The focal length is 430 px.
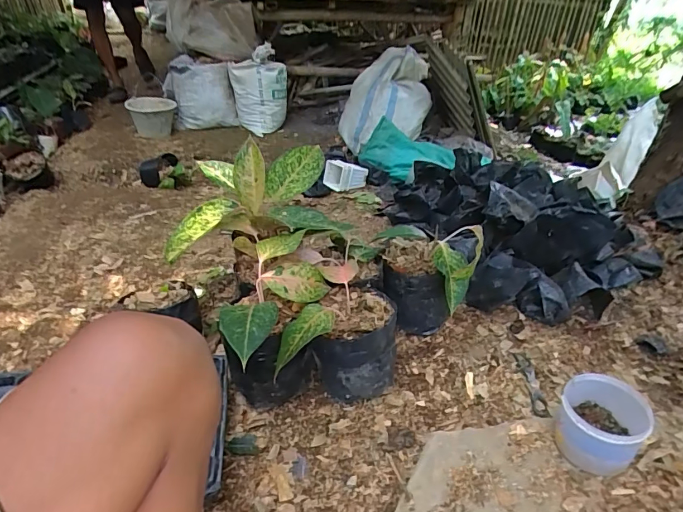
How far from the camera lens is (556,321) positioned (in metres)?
1.011

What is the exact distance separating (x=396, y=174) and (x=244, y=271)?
1.172 m

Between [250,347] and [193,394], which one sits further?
[250,347]

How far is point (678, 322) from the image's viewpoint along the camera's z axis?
1.079 m

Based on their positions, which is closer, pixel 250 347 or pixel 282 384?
pixel 250 347

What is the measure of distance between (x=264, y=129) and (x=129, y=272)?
161.3 cm

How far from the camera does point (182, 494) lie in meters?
0.337

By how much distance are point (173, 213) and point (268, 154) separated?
2.885 feet

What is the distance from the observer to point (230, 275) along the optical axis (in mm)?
1198

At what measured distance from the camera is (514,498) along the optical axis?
0.658 m

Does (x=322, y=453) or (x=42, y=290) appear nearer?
(x=322, y=453)

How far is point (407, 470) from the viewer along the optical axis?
713 millimetres

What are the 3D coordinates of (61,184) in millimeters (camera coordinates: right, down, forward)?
(-1358, -347, 2104)

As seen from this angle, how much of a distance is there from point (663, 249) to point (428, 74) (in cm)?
157.5

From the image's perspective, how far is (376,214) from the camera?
1607 millimetres

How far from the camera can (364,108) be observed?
232.8 cm

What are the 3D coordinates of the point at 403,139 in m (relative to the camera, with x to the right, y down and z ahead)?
(0.286, -0.538, 2.000)

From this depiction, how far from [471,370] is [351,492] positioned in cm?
33.8

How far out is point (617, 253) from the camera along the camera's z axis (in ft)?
3.930

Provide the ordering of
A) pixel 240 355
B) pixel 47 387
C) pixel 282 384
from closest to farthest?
pixel 47 387, pixel 240 355, pixel 282 384

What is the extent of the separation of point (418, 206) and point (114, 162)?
167.4 centimetres

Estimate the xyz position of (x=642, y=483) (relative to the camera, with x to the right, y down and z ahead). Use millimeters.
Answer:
(462, 349, 667)

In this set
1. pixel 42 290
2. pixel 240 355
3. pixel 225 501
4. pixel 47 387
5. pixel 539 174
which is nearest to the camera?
pixel 47 387
